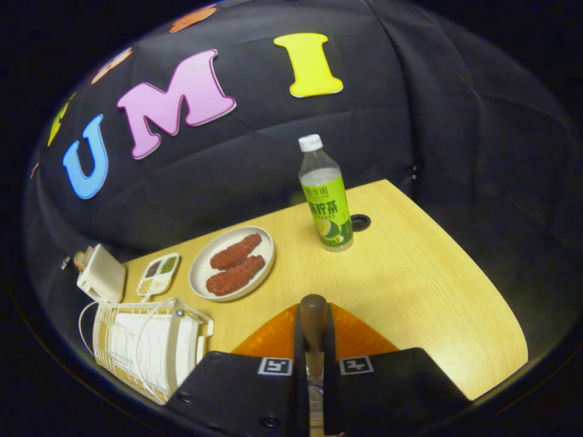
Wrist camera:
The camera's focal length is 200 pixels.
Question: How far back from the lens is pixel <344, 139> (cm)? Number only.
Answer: 54.6

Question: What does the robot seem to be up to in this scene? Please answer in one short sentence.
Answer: A gripper seems to be getting ready to handle items on a tabletop set with food and a drink.

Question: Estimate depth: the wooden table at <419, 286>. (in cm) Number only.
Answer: 20.9

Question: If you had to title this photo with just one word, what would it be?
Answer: Tabletop

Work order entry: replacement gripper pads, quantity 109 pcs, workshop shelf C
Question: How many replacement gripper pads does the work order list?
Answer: 109 pcs

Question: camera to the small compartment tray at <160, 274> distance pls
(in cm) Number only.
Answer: 41.7

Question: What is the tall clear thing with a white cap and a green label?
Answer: A plastic drink bottle

